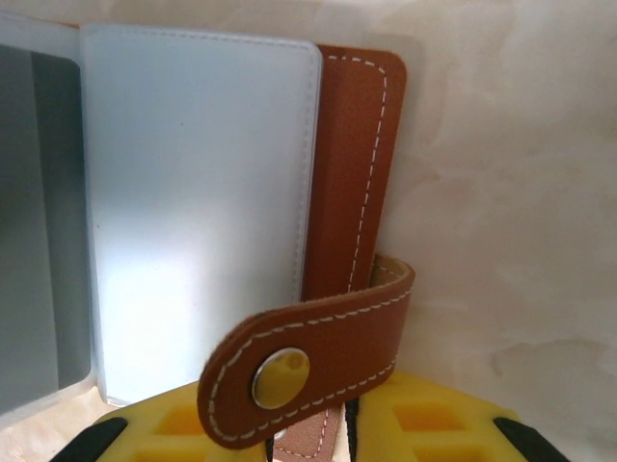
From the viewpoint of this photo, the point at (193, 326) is 8.7 cm away.
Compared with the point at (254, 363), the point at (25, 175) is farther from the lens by 3.7 cm.
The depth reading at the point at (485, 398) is 8.6 cm.
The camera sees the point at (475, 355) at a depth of 8.5 cm.
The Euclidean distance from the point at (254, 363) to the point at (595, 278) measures 6.9 cm.
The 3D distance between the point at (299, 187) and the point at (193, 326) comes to 4.1 cm.
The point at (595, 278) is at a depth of 7.4 cm.
